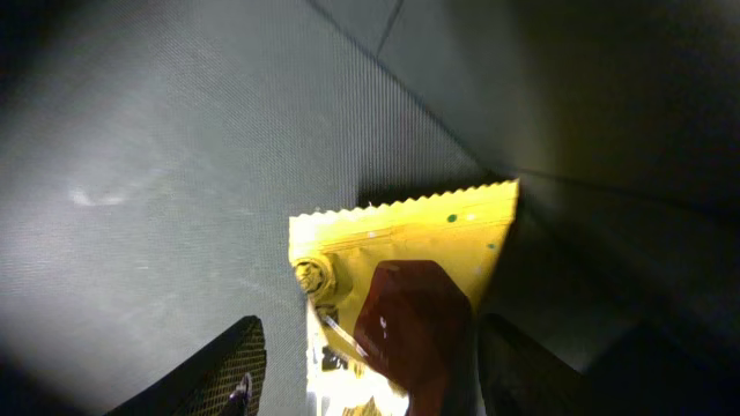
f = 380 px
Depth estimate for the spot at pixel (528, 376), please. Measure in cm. About 6.7 cm
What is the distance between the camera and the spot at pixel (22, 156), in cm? About 10.6 cm
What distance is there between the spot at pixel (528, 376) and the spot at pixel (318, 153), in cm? About 7.6 cm
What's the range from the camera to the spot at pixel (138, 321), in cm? About 11.7 cm
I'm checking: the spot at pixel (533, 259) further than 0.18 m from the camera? No
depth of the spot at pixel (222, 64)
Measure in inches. About 4.1 in
